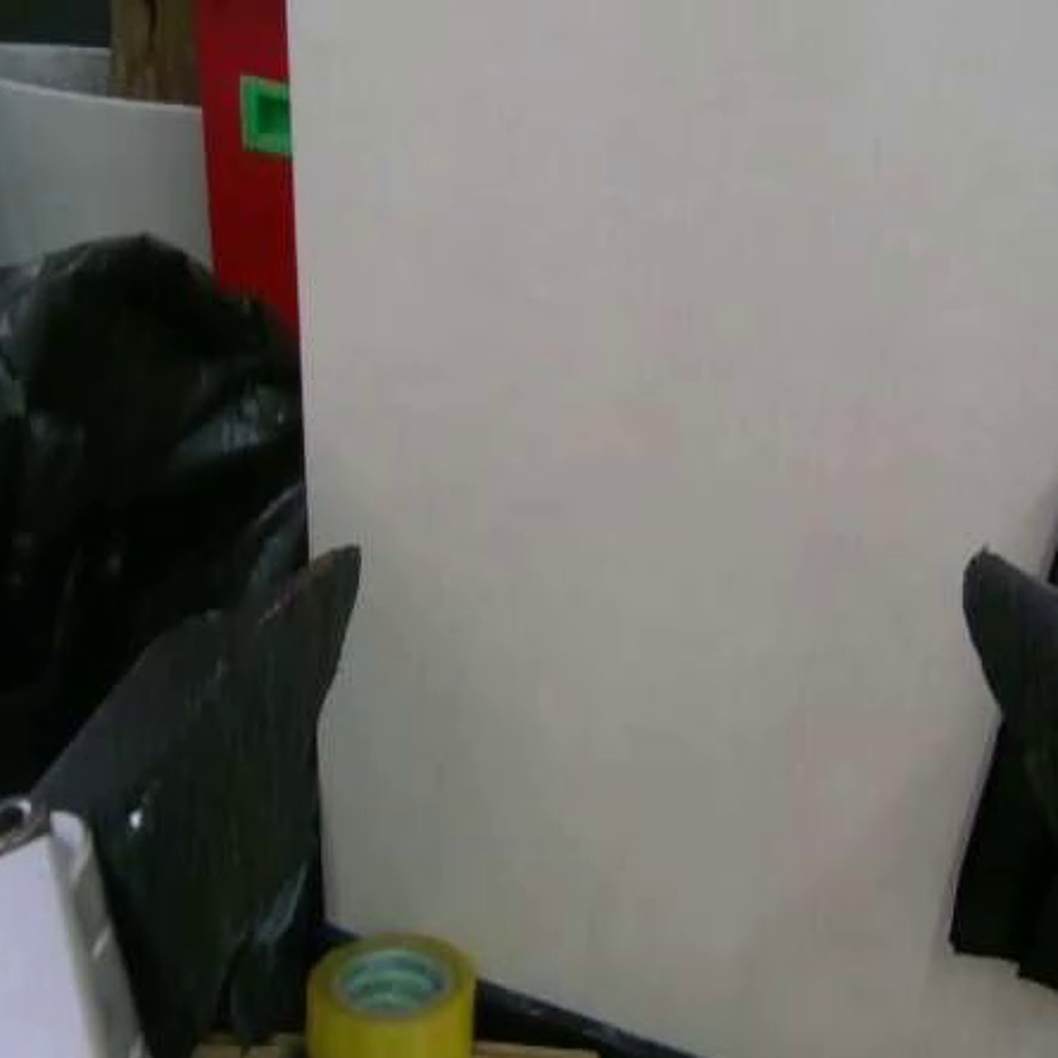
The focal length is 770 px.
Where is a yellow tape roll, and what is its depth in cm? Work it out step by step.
Position in the image: (388, 997)
Edge pixels: (307, 1011), (471, 1011)
Span in the image = 471 - 307 = 164 px
Physical span ≈ 11.6 cm
Distance = focal length * physical span / span in the image = 770 * 11.6 / 164 = 54.5 cm
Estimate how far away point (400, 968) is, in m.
0.597
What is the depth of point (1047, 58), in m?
0.357
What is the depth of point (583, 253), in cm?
43.5
